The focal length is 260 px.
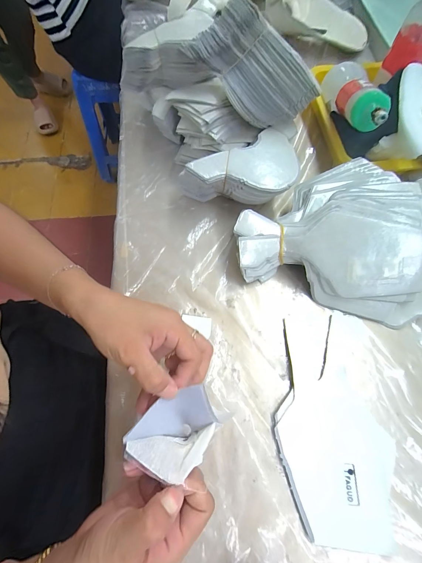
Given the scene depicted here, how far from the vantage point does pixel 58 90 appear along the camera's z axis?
1530 mm

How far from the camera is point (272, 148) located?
35.1 centimetres

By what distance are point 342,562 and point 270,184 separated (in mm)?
399

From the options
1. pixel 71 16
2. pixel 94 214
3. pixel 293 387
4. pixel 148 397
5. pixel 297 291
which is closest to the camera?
pixel 148 397

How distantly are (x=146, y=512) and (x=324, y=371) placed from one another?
0.745 feet

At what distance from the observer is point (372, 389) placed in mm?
306

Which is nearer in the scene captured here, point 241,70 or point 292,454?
point 292,454

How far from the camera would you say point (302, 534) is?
254 mm

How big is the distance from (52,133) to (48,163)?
0.703 ft

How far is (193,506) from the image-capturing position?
19.7cm

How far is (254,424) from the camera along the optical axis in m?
0.295

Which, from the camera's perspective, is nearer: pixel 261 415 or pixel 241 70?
pixel 261 415

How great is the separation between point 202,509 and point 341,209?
0.317 meters

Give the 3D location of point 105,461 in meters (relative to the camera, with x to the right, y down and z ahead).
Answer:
(-0.112, 0.191, 0.280)

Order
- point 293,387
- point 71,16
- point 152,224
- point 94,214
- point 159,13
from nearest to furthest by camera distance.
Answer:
point 293,387 → point 152,224 → point 159,13 → point 71,16 → point 94,214

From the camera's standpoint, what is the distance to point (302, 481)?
10.55 inches

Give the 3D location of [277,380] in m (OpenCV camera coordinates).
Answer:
(0.078, 0.117, 0.312)

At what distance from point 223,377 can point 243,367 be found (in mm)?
27

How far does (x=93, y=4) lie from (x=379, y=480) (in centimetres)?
123.3

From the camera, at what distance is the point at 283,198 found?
0.414 meters

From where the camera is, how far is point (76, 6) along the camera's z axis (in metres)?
0.757

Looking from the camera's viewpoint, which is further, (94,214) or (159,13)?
(94,214)

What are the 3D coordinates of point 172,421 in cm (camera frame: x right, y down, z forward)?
(-3.2, 11.7, 22.1)
